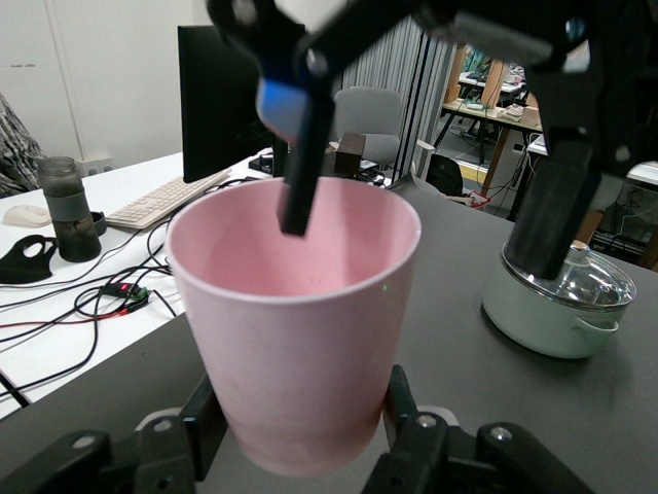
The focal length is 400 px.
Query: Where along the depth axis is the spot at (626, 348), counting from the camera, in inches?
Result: 31.2
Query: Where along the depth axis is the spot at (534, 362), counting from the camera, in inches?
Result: 28.8
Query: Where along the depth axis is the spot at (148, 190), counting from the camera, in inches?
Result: 45.3
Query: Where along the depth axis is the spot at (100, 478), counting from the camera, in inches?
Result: 4.0
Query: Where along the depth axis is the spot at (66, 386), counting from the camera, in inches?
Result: 23.2
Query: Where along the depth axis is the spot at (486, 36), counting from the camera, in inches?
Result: 4.8
